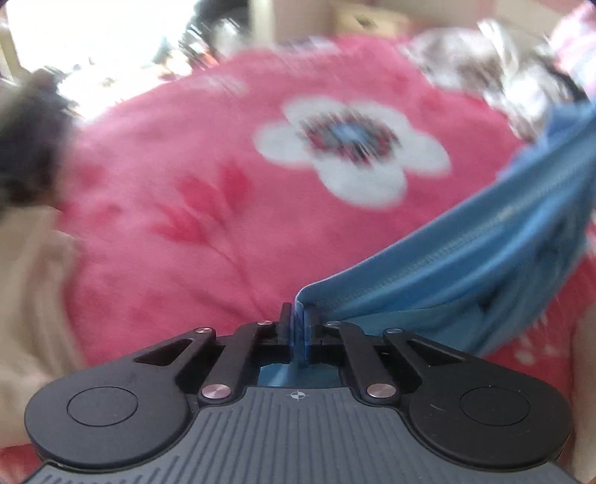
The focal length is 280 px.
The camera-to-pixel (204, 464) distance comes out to 4 cm.
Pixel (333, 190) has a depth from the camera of 27 cm.
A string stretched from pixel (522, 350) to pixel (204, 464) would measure 24 cm.
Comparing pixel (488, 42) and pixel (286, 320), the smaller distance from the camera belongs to pixel (286, 320).
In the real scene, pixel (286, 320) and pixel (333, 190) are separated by 18 cm, point to point.
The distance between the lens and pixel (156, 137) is 36 cm.
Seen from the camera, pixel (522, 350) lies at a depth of 16 cm.
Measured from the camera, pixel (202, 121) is 37 cm away.
